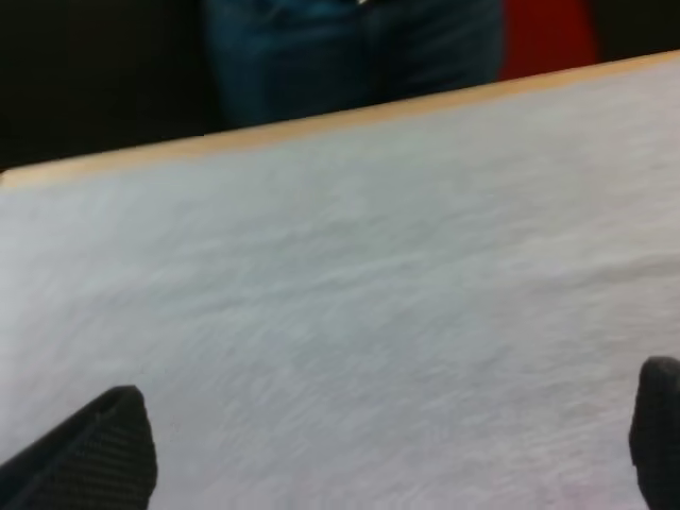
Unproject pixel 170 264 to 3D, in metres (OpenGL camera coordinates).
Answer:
(-0.163, 0.002, -0.577)

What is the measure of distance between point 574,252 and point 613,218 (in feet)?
0.199

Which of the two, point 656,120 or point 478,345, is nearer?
point 478,345

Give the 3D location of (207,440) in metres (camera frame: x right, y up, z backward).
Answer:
(-0.095, -0.112, -0.420)

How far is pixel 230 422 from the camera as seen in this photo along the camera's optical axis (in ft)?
1.409

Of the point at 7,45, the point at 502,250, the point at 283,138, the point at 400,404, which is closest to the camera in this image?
the point at 400,404

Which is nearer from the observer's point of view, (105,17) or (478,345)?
(478,345)

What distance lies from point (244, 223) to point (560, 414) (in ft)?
1.124

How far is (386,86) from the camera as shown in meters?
0.839

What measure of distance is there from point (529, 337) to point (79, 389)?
1.065ft

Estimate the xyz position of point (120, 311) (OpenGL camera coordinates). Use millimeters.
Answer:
(-191, -37, -533)

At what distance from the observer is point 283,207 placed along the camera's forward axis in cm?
63.2

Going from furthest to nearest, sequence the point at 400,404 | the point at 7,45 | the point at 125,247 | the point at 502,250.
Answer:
the point at 7,45
the point at 125,247
the point at 502,250
the point at 400,404

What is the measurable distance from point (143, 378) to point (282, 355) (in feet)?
0.330

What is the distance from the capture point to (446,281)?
1.703ft

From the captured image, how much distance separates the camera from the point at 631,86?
0.751 m

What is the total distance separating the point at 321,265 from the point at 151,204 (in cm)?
21.8

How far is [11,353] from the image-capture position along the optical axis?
1.668 feet

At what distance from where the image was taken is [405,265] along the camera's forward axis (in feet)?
1.777

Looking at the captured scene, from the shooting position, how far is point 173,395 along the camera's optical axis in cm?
45.3

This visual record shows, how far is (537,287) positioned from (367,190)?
211mm

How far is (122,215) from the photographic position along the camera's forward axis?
651 millimetres
